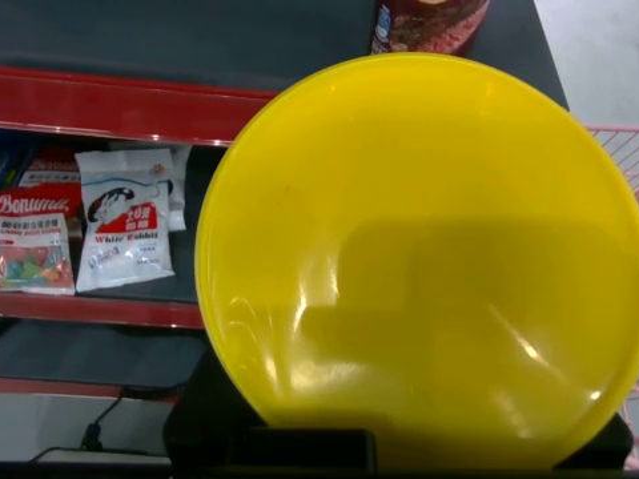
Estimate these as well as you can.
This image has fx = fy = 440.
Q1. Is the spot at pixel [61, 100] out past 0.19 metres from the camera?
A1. yes

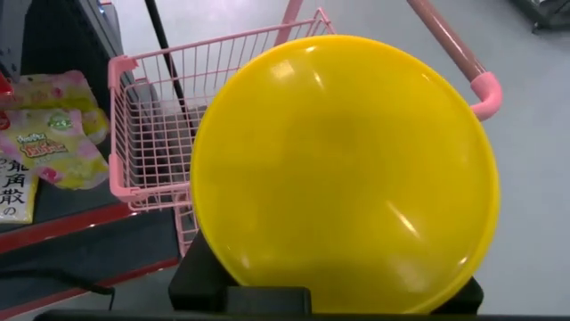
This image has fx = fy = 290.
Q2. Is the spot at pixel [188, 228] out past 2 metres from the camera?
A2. no

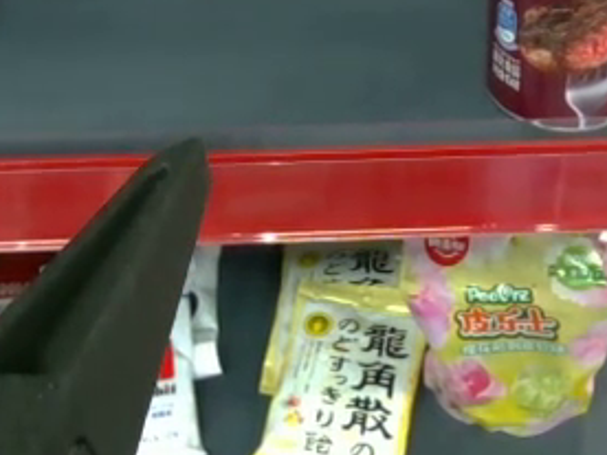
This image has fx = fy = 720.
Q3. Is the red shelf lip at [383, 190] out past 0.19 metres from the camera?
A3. yes

